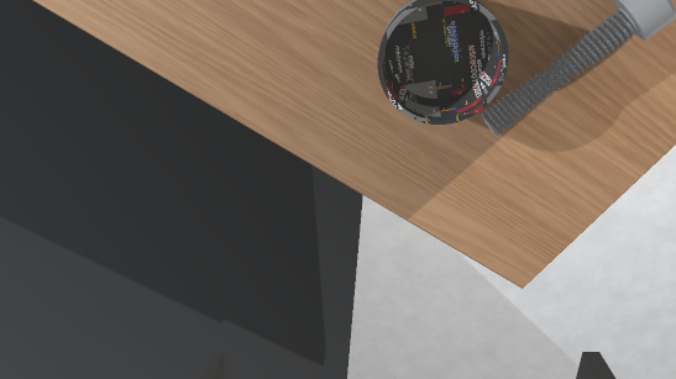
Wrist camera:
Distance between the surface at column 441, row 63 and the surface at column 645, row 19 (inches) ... 4.7 inches
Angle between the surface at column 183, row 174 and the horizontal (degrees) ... 90 degrees
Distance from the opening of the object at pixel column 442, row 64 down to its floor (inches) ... 1.2 inches
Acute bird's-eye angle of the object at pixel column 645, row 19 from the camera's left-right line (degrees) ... 43 degrees
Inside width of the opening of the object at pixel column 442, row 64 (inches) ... 2.8 inches
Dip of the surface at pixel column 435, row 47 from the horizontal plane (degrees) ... 0 degrees
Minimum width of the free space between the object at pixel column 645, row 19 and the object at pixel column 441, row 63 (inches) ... 0.5 inches
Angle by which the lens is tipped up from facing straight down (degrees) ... 29 degrees
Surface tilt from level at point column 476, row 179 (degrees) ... 0 degrees
